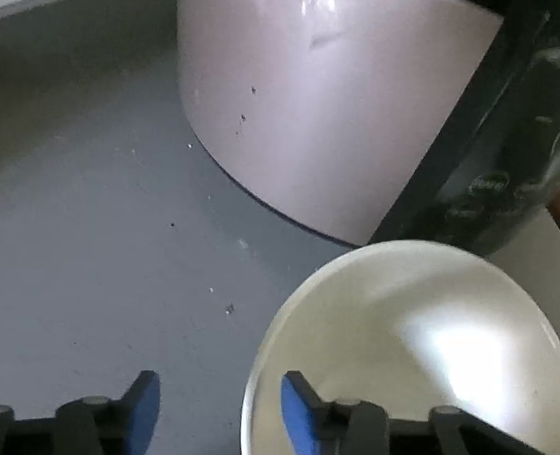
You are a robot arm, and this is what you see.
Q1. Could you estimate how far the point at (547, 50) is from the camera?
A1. 0.118 meters from the camera.

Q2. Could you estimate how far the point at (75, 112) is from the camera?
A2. 0.298 meters from the camera.

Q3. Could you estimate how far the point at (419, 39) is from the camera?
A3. 0.137 meters from the camera.

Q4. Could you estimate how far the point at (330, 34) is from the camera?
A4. 0.151 meters from the camera.

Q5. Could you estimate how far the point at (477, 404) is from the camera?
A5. 0.202 meters from the camera.

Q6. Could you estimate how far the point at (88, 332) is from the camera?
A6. 0.225 meters from the camera.

